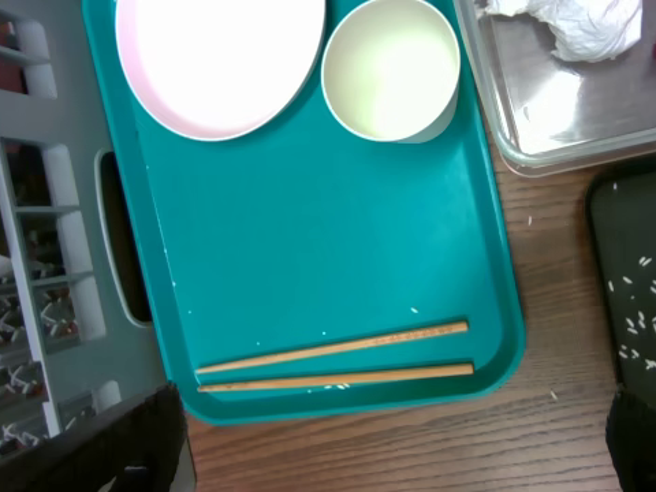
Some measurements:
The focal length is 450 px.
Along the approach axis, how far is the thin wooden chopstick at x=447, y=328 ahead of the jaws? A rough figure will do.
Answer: about 20 cm
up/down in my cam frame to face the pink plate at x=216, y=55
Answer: up
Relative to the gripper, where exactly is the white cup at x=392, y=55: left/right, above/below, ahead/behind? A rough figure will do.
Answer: left by 0 cm, up by 6 cm, forward by 19 cm
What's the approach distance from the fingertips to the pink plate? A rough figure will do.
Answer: about 31 cm
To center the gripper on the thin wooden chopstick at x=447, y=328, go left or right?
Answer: right
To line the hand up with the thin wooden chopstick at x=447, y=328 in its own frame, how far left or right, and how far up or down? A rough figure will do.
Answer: right by 4 cm, down by 12 cm
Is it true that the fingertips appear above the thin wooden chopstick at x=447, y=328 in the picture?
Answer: no
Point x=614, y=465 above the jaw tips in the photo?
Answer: no
